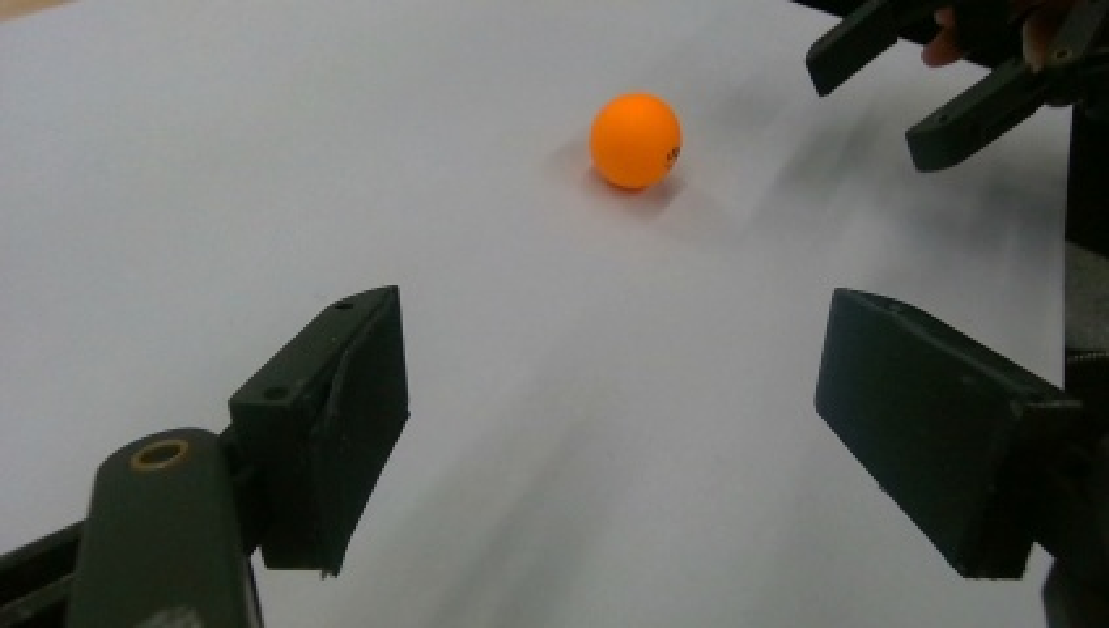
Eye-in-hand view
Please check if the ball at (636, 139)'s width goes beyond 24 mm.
Yes
